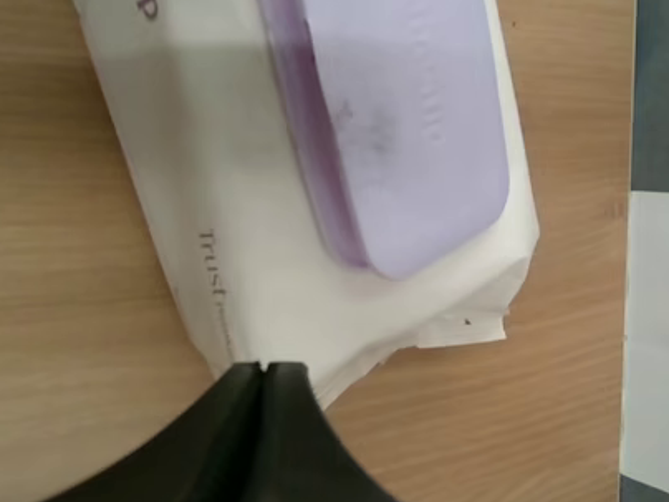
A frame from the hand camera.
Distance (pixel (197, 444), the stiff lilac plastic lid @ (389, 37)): 0.117 m
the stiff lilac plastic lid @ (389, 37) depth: 0.162 m
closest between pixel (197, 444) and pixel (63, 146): pixel (197, 444)
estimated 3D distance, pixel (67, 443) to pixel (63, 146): 0.099 m
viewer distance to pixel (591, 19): 0.308 m
